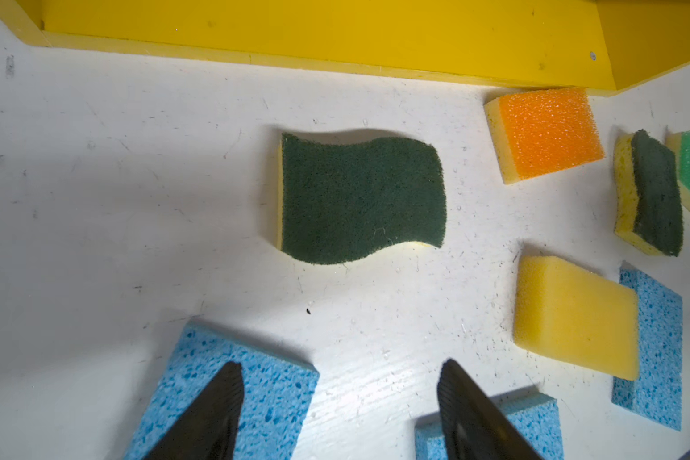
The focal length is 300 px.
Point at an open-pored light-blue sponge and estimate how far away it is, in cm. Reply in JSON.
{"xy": [651, 396], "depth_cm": 26.8}
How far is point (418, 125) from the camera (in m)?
0.239
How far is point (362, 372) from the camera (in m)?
0.192
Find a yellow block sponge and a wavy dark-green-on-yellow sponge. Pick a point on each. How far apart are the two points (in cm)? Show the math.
Yellow block sponge: pixel (577, 311), depth ≈ 23.4 cm
Wavy dark-green-on-yellow sponge: pixel (362, 194), depth ≈ 18.6 cm
Gap across the image ≈ 19.1 cm
Depth gap = 23.4 − 18.6 = 4.8 cm
Straight-line distance = √(gap across the image² + depth gap²) = √(19.1² + 4.8²) = 19.7 cm
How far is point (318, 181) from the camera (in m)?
0.176
